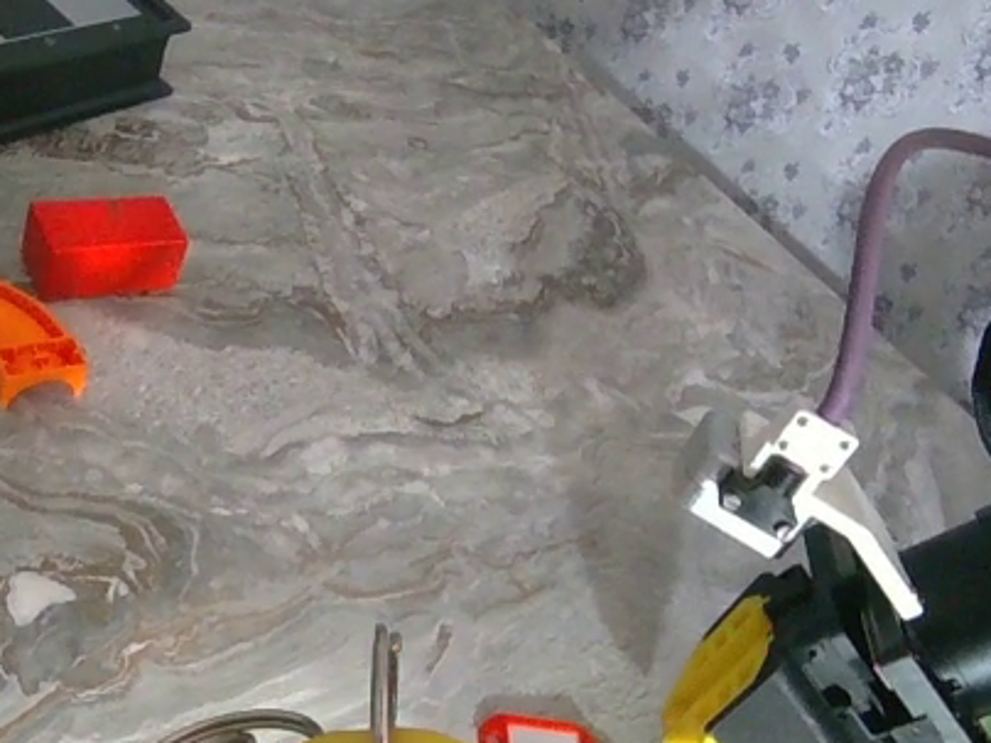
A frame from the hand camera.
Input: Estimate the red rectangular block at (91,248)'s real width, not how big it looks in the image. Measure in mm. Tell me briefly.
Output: Edge to edge, the red rectangular block at (91,248) spans 39 mm.
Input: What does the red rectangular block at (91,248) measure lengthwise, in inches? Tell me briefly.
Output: Judging from the image, the red rectangular block at (91,248) is about 3 in long.
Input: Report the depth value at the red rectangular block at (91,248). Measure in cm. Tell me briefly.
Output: The red rectangular block at (91,248) sits 38 cm from the camera.
